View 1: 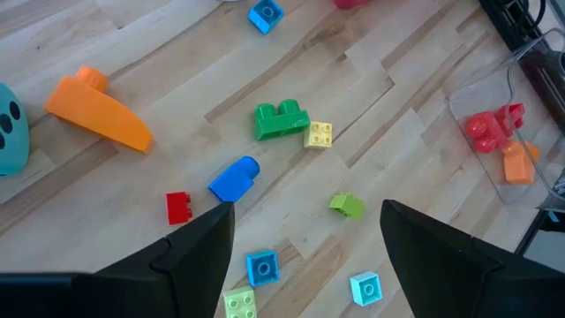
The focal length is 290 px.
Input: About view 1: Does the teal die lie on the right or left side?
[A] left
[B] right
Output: A
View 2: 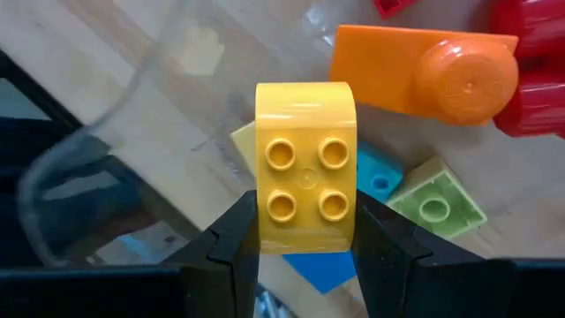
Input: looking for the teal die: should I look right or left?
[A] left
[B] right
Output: B
